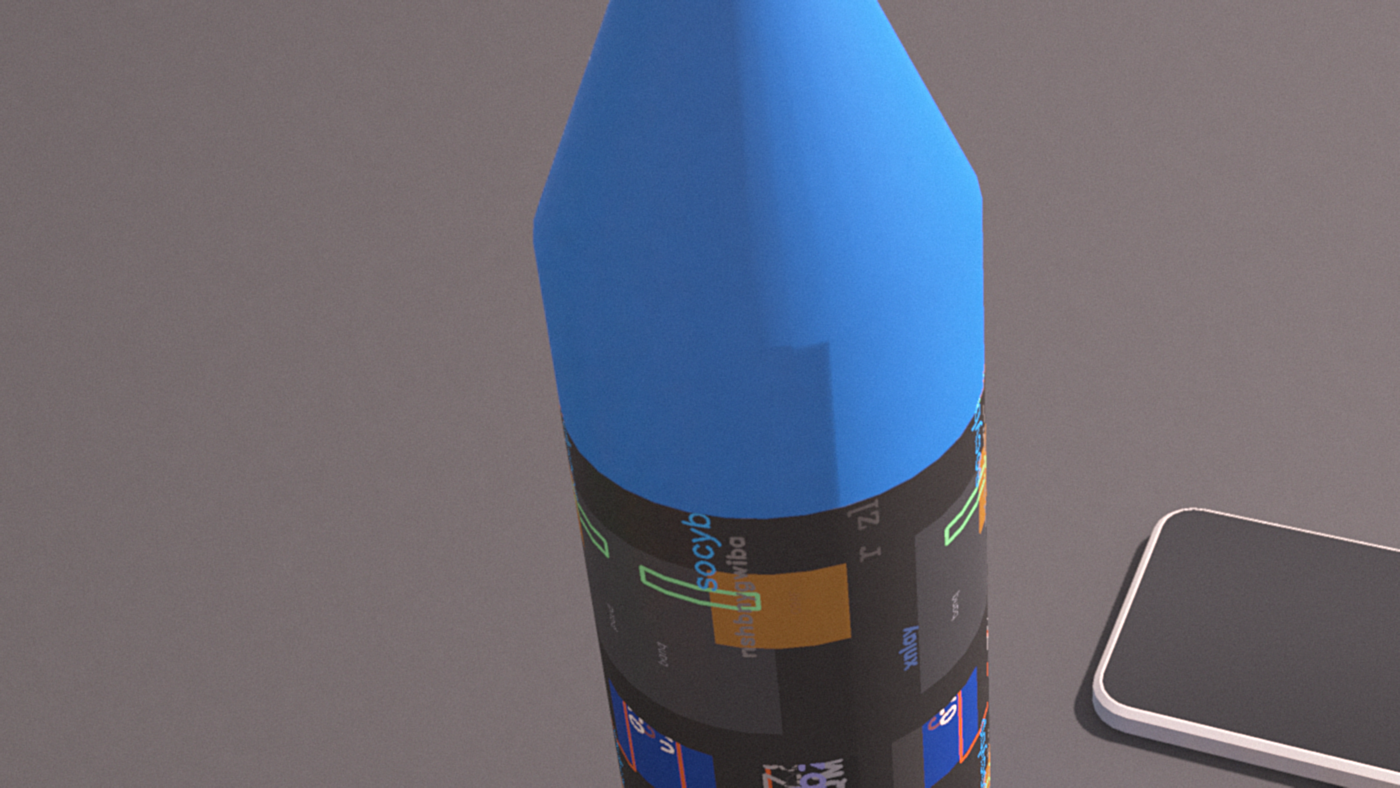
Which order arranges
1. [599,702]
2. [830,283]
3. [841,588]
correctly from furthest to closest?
[599,702] > [841,588] > [830,283]

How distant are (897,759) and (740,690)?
37mm

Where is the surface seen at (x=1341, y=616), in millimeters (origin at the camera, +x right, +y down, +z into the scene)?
(153, 53, 548)

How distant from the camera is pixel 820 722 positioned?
414mm

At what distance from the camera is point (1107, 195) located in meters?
0.704

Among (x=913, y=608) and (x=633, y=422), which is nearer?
(x=633, y=422)

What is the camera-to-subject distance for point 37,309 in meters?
0.708

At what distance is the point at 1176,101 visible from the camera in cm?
74.1

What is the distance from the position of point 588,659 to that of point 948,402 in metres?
0.207

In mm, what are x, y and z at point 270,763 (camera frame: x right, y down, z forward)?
(-103, 89, 553)

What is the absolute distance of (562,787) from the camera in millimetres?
539

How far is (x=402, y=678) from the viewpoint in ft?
1.874

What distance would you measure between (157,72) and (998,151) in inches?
11.85

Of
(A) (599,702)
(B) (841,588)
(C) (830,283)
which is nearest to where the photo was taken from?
(C) (830,283)

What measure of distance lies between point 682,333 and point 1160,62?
1.441 feet

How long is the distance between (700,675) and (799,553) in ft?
0.122

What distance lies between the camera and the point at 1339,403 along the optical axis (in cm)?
62.0

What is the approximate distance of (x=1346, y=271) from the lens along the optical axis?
664 mm

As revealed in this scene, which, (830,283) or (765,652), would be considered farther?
(765,652)

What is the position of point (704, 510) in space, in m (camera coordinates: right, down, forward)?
(0.001, 0.019, 0.384)

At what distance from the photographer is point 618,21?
0.358 metres

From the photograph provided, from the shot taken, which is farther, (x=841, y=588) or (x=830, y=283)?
(x=841, y=588)

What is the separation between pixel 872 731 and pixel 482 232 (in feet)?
1.098
